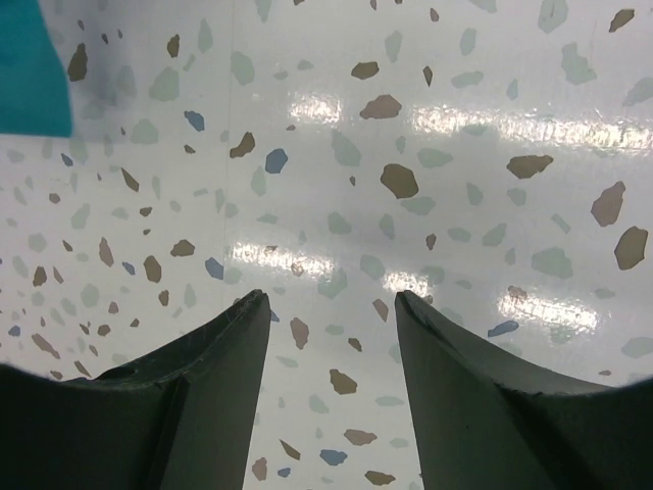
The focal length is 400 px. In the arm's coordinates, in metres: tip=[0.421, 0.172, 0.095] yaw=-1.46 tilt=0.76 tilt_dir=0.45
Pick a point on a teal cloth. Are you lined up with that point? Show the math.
Teal cloth: at (35, 101)
Where the gripper would land if it went straight down: (375, 260)
Offset right in the image ≈ -0.175 m
Offset up in the image ≈ 0.086 m
Image right, in the arm's axes = (cos(yaw), sin(yaw)) = (cos(-1.46), sin(-1.46)) = (0.111, -0.994)
Image up, in the arm's axes = (-sin(yaw), cos(yaw)) = (0.994, 0.111)
Move = offset right × image right + offset up × image up = -0.175 × (0.111, -0.994) + 0.086 × (0.994, 0.111) = (0.066, 0.183) m
Target = tip + move = (0.421, 0.172) + (0.066, 0.183) = (0.487, 0.355) m
Distance to move = √(0.066² + 0.183²) = 0.195 m
Lined up (within 0.02 m)? 0.195 ≥ 0.02, so no
